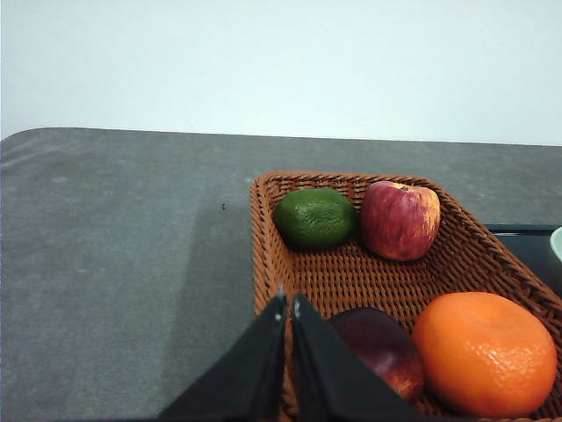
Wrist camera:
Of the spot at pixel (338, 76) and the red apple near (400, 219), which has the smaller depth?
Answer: red apple near (400, 219)
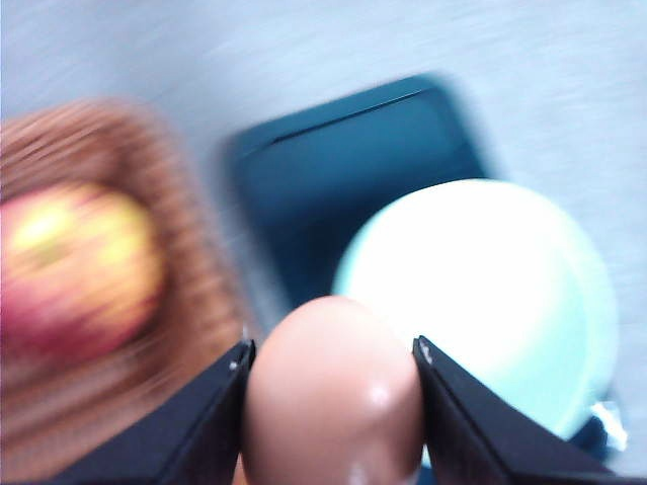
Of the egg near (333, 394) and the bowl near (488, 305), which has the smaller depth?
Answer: egg
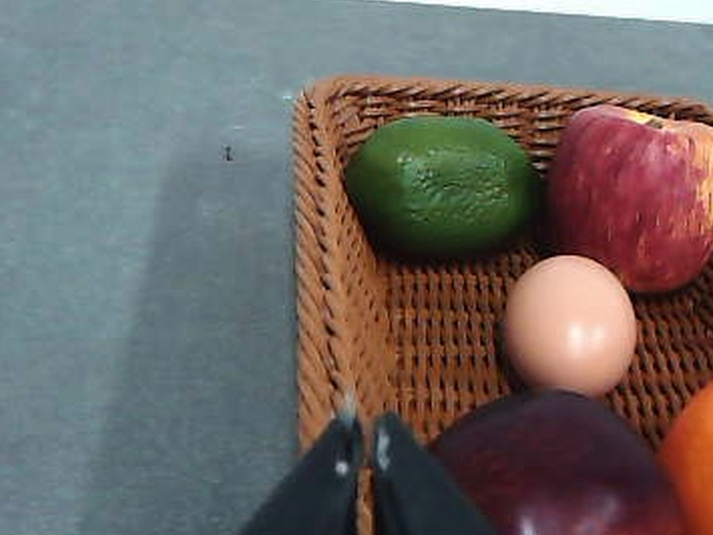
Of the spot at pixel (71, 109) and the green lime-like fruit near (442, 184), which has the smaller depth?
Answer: green lime-like fruit near (442, 184)
